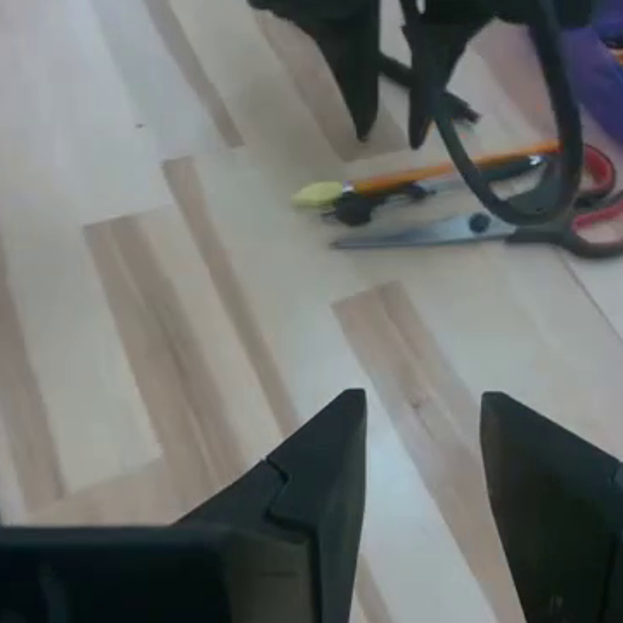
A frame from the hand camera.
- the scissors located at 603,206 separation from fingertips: 25.4 centimeters
